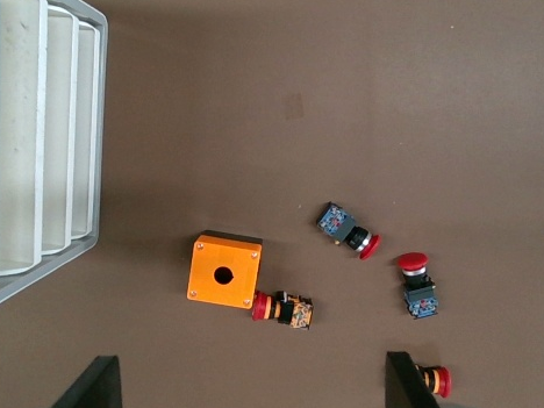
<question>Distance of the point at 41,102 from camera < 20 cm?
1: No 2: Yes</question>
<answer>1</answer>
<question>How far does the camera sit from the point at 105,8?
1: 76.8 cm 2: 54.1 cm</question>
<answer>2</answer>
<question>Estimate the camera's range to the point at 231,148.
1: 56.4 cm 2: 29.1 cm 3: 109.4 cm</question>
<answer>1</answer>
